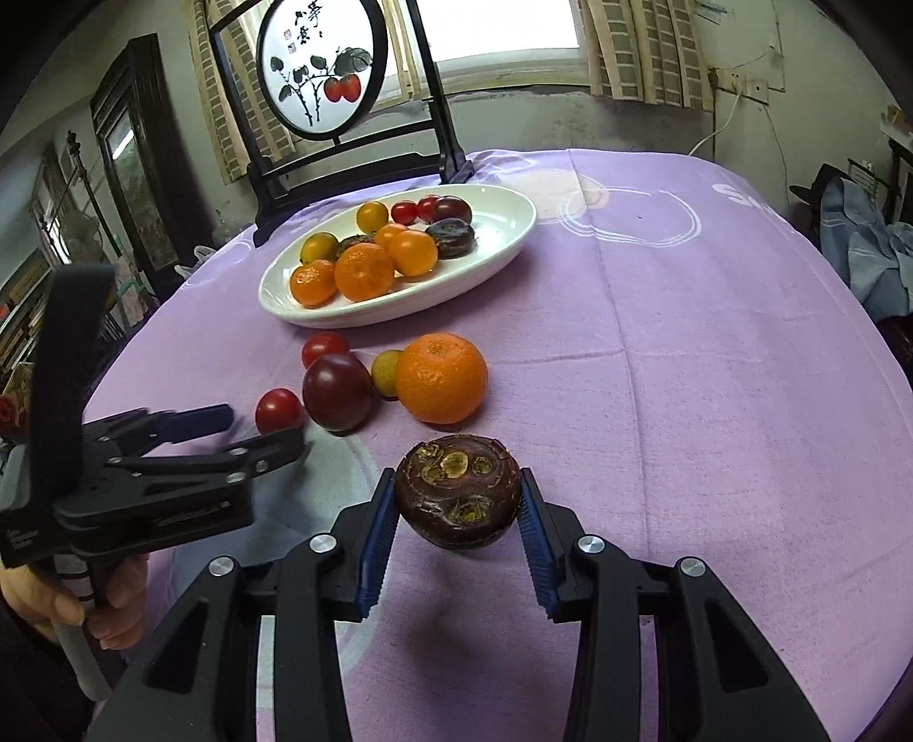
Q: which is deeper the small yellow fruit at (x=385, y=364) or the orange at (x=442, y=372)
Answer in a sentence.
A: As for the small yellow fruit at (x=385, y=364) and the orange at (x=442, y=372), the farther away is the small yellow fruit.
Q: Can you estimate how wide the orange at (x=442, y=372) actually is? Answer in a sentence.
A: The real width of the orange at (x=442, y=372) is roughly 0.043 m.
Q: Where along the depth axis is the white plate at (x=502, y=212), counting from the camera? Answer in a sentence.
A: The white plate at (x=502, y=212) appears at a camera distance of 0.309 m.
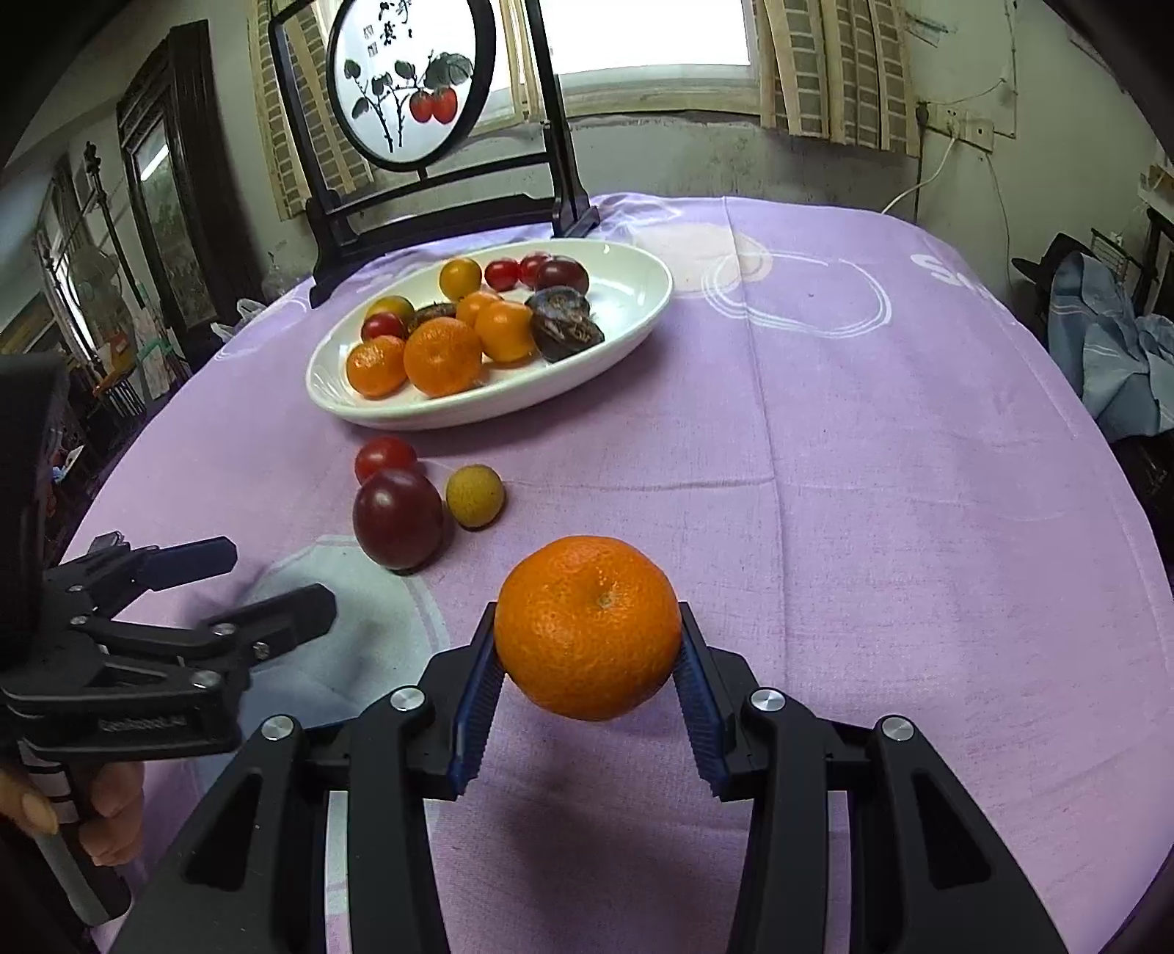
Q: which is deeper the white plate at (x=629, y=289) or the small yellow fruit at (x=475, y=494)
Answer in a sentence.
A: As for the white plate at (x=629, y=289) and the small yellow fruit at (x=475, y=494), the farther away is the white plate.
Q: Can you estimate how wide the small yellow fruit at (x=475, y=494) actually is? Answer in a sentence.
A: The real width of the small yellow fruit at (x=475, y=494) is roughly 0.025 m.
Q: Where along the depth axis is the purple cloth at (x=882, y=501), counting from the camera? Answer in a sentence.
A: The purple cloth at (x=882, y=501) appears at a camera distance of 0.164 m.
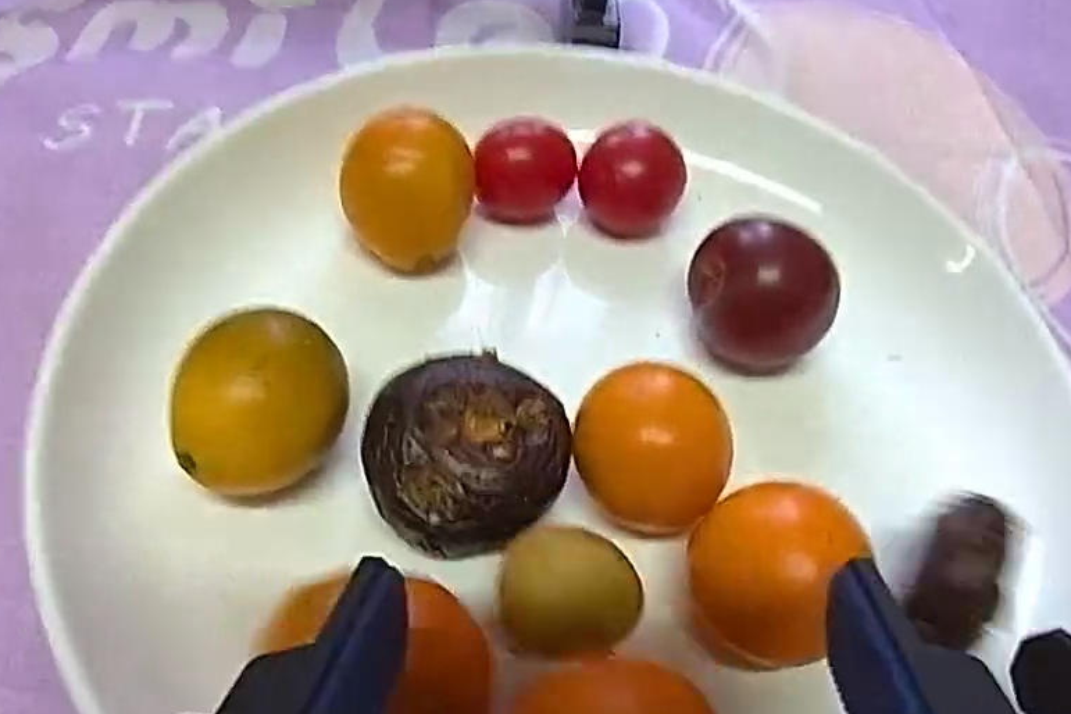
Q: which is deeper the bright orange mandarin at (x=653, y=443) or the dark purple-red round tomato at (x=761, y=281)
Answer in a sentence.
A: As for the bright orange mandarin at (x=653, y=443) and the dark purple-red round tomato at (x=761, y=281), the farther away is the dark purple-red round tomato.
Q: Can you estimate how wide the bright orange mandarin at (x=653, y=443) actually is? Answer in a sentence.
A: The real width of the bright orange mandarin at (x=653, y=443) is roughly 0.033 m.
Q: Where along the depth axis is the white oval ceramic plate at (x=939, y=386), counting from the camera? Answer in a sentence.
A: The white oval ceramic plate at (x=939, y=386) appears at a camera distance of 0.234 m.
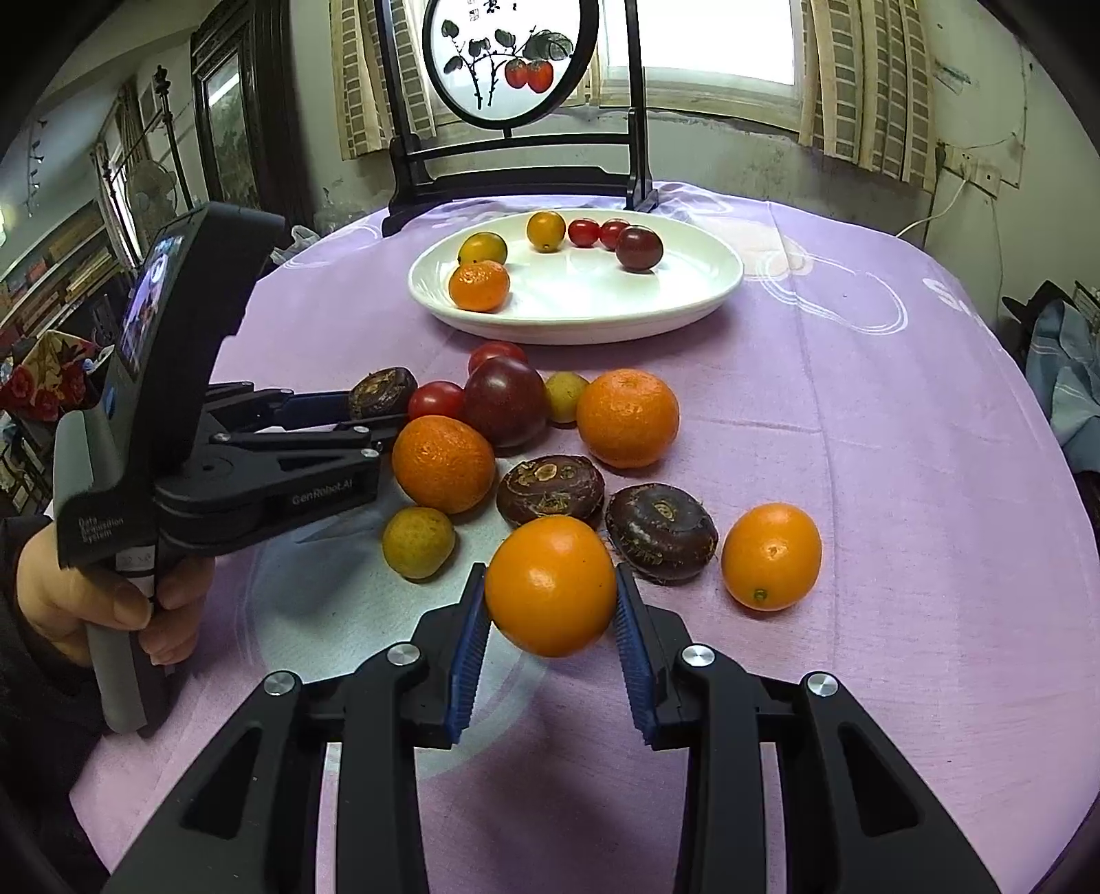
Q: which is deeper the mandarin at (x=628, y=414) or the white oval plate at (x=570, y=296)
Answer in a sentence.
A: As for the mandarin at (x=628, y=414) and the white oval plate at (x=570, y=296), the farther away is the white oval plate.
Q: Can you estimate how wide the small orange at (x=551, y=575) actually is? Answer in a sentence.
A: The real width of the small orange at (x=551, y=575) is roughly 0.034 m.
Q: Where along the depth axis is the small orange at (x=551, y=575), counting from the camera? Answer in a sentence.
A: The small orange at (x=551, y=575) appears at a camera distance of 0.098 m.
